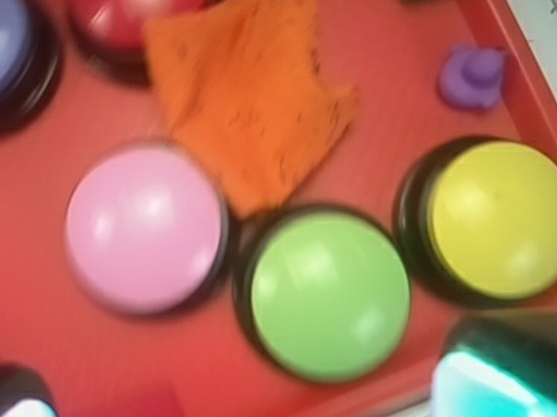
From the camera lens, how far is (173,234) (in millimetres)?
220

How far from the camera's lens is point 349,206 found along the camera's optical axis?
0.257 meters

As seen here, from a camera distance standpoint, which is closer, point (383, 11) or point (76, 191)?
point (76, 191)

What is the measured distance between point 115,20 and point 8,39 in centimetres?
5.4

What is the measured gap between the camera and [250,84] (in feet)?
0.765

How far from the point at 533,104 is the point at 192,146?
0.578 feet

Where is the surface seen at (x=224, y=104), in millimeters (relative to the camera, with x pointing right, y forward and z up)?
(-26, 240, 50)

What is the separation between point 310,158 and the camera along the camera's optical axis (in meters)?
0.236

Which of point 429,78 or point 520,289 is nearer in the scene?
point 520,289

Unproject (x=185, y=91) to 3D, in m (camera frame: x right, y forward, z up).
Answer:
(-0.042, 0.223, 0.053)

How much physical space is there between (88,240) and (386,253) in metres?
0.136

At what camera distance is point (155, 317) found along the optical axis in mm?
245

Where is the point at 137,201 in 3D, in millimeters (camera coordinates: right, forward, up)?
(-64, 221, 3)

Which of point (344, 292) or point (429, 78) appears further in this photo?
point (429, 78)

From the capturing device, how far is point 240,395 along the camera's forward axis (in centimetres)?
24.2

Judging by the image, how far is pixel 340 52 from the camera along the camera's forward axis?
269 millimetres

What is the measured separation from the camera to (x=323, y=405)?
0.237 m

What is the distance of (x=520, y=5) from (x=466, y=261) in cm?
16.1

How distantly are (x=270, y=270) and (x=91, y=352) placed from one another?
103mm

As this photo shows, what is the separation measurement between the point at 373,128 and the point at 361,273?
0.274 feet

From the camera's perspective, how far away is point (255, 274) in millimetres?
223
